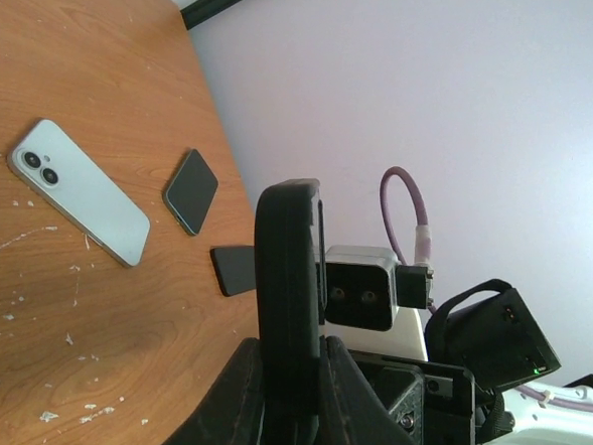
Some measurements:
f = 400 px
### Please report the distance between the lens and the spot at [56, 242].
Approx. 31.1 centimeters.

### Work out which of the spot at [368, 265] and the spot at [301, 76] is closer to the camera.
The spot at [368, 265].

### Of the two, the spot at [498, 255] and the spot at [41, 117], which one is farther back?
The spot at [498, 255].

### How far into the scene is the spot at [241, 120], counting from the camera?
Approx. 79.6 centimeters.

### Please give distance of the spot at [41, 117] from the spot at [235, 50].
Approx. 53.6 centimeters.

### The spot at [235, 50] is how far from the camera?
Approx. 79.8 centimeters.

### Give the 3D distance separating the spot at [368, 265] and the spot at [241, 120].
Approx. 64.7 centimeters.

